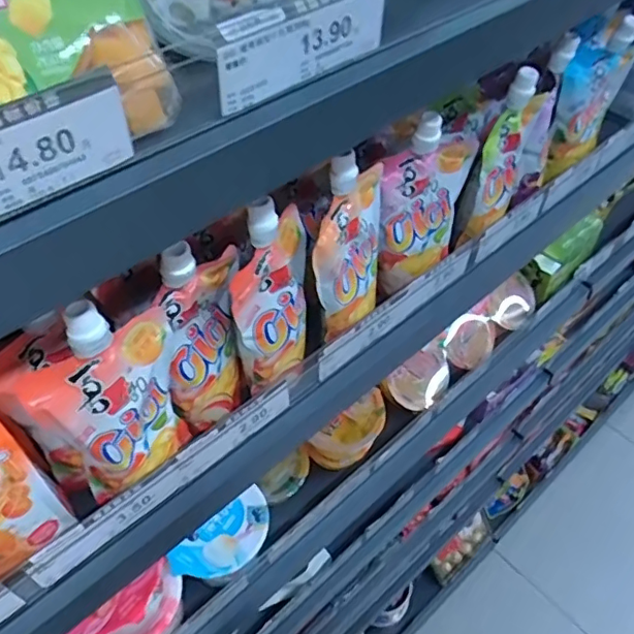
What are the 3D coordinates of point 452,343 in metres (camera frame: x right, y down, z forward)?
(0.175, 0.034, 0.754)

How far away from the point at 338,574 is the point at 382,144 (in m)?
0.68

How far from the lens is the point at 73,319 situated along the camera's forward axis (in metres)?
0.29

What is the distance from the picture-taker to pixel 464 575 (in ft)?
5.10

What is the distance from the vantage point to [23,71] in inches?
8.13

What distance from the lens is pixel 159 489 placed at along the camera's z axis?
39.3 cm

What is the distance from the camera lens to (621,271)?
3.615 ft

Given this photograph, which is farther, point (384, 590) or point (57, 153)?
point (384, 590)

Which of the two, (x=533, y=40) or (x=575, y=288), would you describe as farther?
(x=575, y=288)

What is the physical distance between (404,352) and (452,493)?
0.69m

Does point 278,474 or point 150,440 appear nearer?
point 150,440

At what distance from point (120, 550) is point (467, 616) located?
1494 mm

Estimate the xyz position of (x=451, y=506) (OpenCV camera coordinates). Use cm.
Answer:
(27.8, 39.1, 121.0)

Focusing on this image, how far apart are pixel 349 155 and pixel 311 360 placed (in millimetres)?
159

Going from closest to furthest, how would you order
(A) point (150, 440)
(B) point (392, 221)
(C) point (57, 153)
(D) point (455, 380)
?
(C) point (57, 153) < (A) point (150, 440) < (B) point (392, 221) < (D) point (455, 380)

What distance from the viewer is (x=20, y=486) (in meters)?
0.33

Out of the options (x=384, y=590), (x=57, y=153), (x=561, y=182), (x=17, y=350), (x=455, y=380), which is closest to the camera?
(x=57, y=153)

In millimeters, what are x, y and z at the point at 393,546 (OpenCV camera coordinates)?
(143, 426, 1088)

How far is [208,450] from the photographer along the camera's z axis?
0.41 m

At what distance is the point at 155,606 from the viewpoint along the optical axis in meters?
0.50

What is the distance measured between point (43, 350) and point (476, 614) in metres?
1.67

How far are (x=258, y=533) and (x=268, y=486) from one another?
7.4 cm

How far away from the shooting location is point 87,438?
13.00 inches
